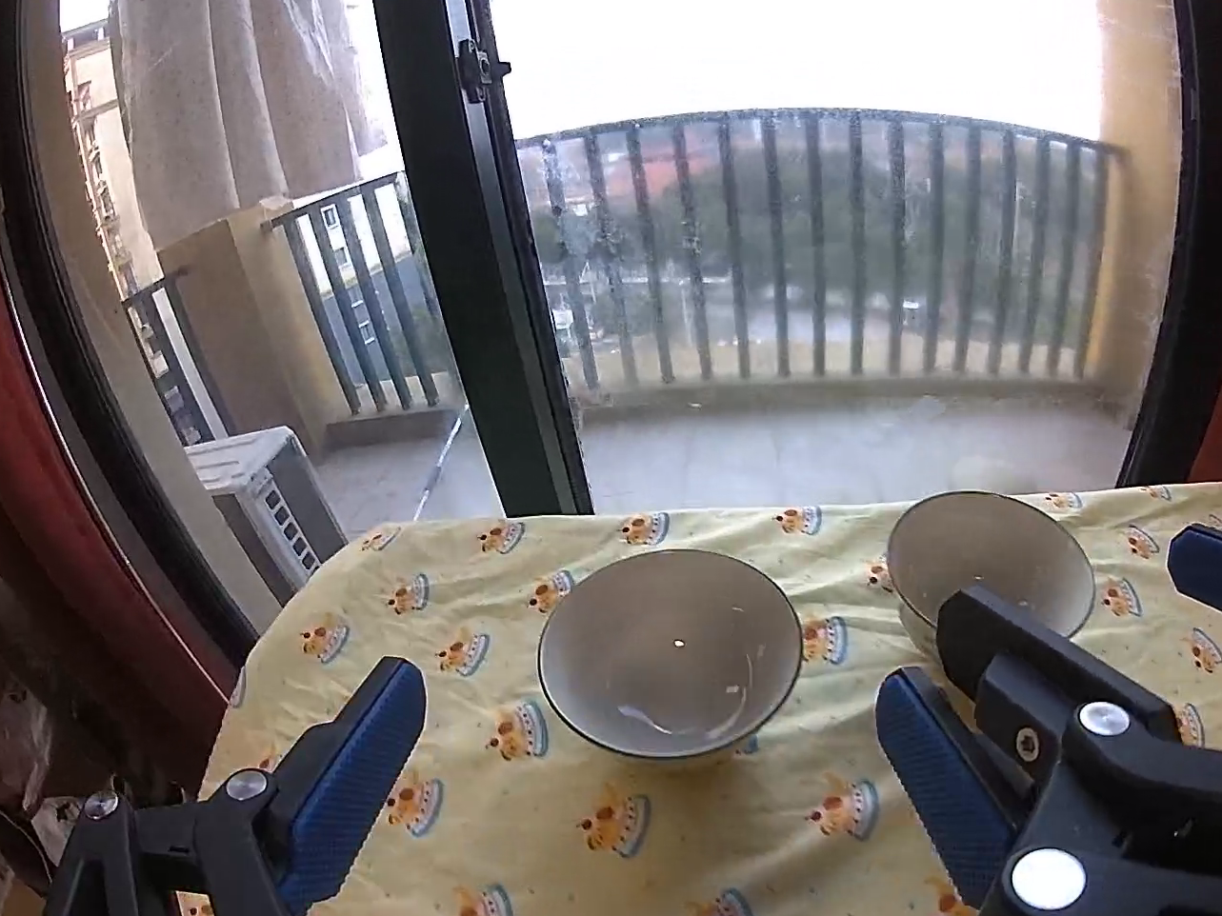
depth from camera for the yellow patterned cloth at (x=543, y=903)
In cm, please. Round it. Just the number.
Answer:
23
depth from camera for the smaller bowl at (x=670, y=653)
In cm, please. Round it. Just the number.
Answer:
31
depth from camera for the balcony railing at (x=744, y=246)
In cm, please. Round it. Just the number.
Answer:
50
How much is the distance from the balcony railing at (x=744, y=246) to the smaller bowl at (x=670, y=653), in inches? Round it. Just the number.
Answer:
15
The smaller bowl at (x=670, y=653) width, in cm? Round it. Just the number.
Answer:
12
